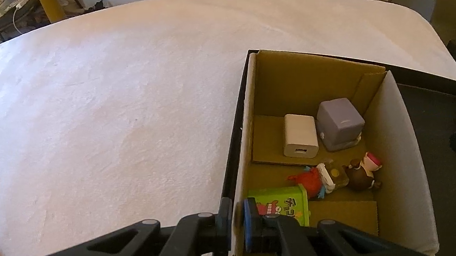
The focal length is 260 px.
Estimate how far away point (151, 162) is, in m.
0.303
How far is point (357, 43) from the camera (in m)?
0.421
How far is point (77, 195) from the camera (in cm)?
28.0
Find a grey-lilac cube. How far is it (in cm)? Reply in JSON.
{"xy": [339, 123], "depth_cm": 26.0}
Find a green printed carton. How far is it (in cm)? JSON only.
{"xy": [281, 205], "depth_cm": 19.1}
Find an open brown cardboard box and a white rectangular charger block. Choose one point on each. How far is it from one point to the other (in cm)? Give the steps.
Open brown cardboard box: pixel (314, 75), depth: about 26.4 cm
White rectangular charger block: pixel (300, 135), depth: about 27.8 cm
Difference in the image plane: about 6.7 cm
Depth difference = 27.8 - 26.4 = 1.4 cm
Total distance = sqrt(difference in the image plane^2 + depth difference^2) = sqrt(6.7^2 + 1.4^2) = 6.8 cm
